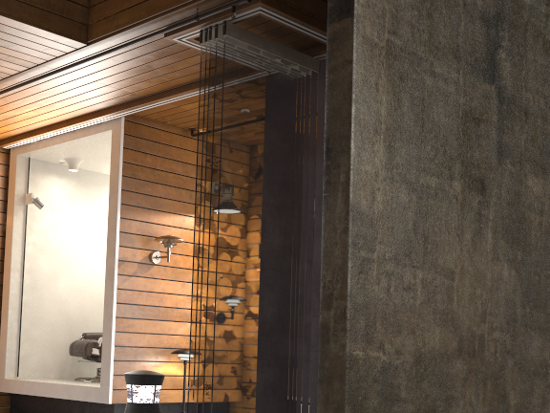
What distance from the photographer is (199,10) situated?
568 cm

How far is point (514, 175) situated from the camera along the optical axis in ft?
16.0

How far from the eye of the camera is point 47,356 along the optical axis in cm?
925

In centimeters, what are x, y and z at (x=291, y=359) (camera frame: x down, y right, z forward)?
(107, 12, 584)

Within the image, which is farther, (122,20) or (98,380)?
(98,380)

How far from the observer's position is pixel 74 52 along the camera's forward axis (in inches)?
255

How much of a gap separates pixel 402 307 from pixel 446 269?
44cm

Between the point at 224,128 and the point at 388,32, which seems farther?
the point at 224,128

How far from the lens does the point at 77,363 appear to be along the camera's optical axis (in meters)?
9.54

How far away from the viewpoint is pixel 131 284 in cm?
791

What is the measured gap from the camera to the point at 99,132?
27.0ft

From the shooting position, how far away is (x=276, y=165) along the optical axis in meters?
5.91

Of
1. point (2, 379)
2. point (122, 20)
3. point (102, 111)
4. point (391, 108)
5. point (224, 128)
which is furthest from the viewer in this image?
point (2, 379)

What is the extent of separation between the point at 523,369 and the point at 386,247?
4.79ft

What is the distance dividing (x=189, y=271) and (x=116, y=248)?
94 cm

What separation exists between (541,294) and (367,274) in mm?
1719

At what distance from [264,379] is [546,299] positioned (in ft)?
6.09

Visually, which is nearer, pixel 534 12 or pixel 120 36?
pixel 534 12

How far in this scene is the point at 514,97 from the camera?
16.2 feet

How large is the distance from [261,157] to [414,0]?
185cm

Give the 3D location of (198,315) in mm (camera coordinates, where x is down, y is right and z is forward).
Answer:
(711, -500, 5454)

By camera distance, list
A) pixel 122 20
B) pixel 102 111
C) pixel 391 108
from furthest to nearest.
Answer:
pixel 102 111 > pixel 122 20 > pixel 391 108

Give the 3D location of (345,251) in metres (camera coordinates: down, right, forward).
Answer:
(0.20, 0.30, 3.68)
